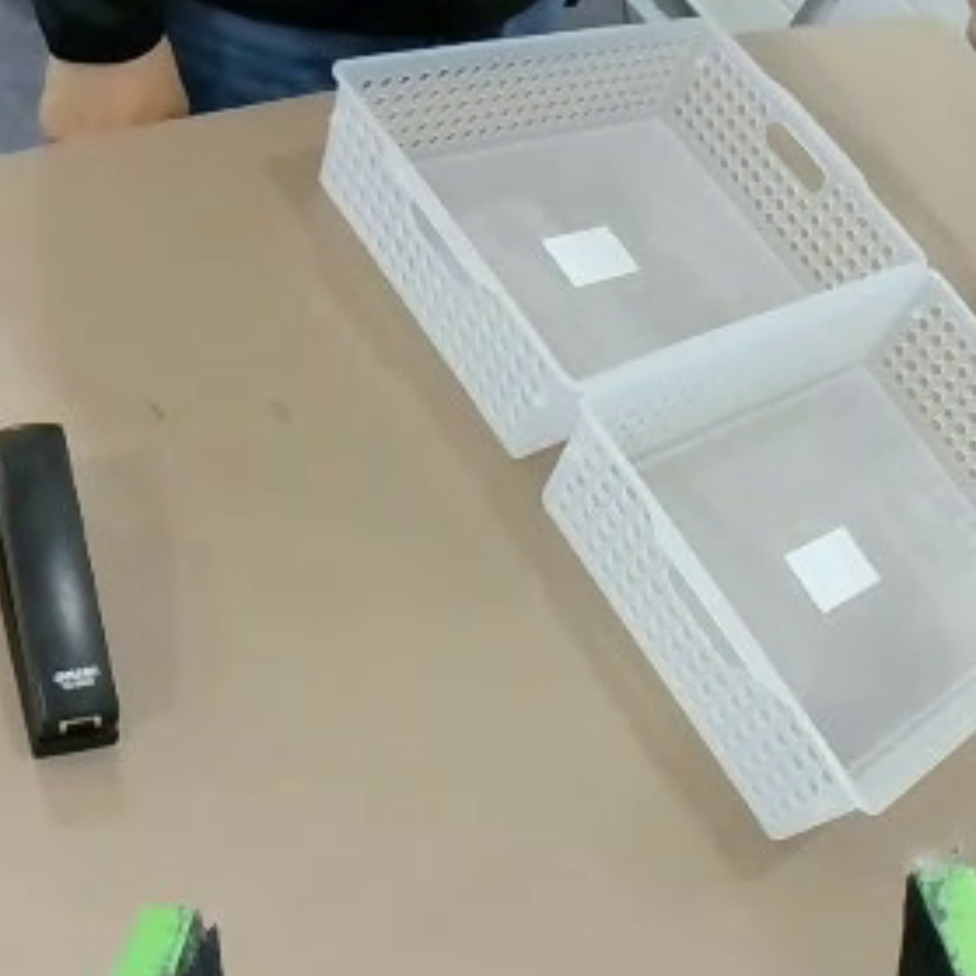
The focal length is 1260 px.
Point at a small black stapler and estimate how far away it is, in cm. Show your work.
Position in the image: (29, 505)
Edge pixels: (13, 427), (78, 746)
Size in pixels = sqrt((78 - 13)^2 + (746 - 427)^2) = 326 px
Physical size ≈ 11.8 cm
Depth = focal length * physical size / size in pixels = 1260 * 11.8 / 326 = 45.6 cm
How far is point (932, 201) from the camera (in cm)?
87.5
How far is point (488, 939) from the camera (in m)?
0.470
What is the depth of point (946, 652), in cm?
64.2
